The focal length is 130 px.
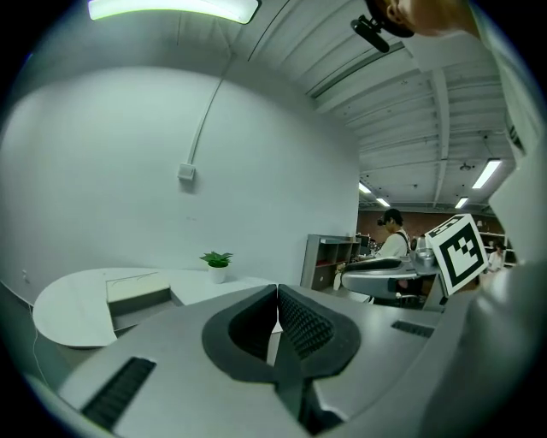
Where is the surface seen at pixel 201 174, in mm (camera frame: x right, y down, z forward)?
(-451, -282, 700)

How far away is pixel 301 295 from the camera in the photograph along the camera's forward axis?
0.09m

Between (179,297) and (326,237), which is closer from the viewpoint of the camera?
(179,297)

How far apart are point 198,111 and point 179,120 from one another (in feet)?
0.47

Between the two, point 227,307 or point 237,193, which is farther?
point 237,193

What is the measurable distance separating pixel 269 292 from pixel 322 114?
5.950ft

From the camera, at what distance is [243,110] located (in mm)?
786

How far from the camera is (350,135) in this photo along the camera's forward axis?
1.54 m

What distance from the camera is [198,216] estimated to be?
71.1 centimetres

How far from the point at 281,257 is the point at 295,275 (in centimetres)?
26.0

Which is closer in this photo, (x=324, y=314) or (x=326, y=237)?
(x=324, y=314)

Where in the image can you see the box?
[138,295]

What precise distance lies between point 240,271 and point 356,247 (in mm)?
1381

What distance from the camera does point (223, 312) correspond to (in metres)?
0.06

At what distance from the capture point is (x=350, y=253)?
4.430ft

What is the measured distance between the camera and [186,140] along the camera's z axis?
631mm

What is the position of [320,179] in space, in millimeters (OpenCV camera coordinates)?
(440, -407, 1209)

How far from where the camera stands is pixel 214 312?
6.0cm
